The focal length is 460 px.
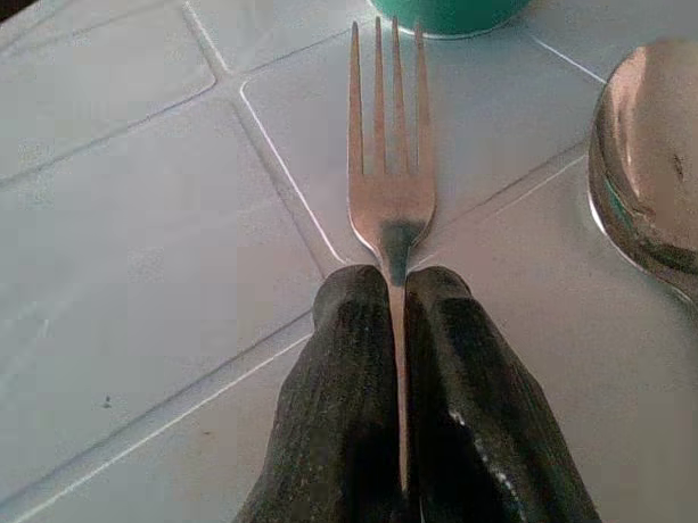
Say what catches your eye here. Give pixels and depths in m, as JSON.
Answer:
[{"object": "fork", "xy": [392, 199], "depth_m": 0.120}]

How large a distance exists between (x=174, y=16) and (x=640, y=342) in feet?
0.67

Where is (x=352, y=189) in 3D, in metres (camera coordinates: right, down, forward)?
(0.001, -0.020, 0.125)

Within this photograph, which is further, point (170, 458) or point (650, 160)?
point (650, 160)

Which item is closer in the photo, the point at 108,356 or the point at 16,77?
the point at 108,356

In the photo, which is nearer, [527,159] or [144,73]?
[527,159]

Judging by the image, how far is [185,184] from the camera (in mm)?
130

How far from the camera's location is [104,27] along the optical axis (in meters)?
0.19

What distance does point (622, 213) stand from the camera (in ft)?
0.37

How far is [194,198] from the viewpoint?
0.416ft

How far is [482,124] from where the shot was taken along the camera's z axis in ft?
0.44

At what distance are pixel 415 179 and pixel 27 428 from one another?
0.11m

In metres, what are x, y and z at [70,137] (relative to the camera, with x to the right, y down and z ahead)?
(-0.087, -0.039, 0.142)

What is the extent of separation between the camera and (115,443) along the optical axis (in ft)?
0.31

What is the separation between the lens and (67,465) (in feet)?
0.30

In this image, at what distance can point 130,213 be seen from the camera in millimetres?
126

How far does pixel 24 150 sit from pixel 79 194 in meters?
0.03

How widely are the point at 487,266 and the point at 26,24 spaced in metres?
0.22
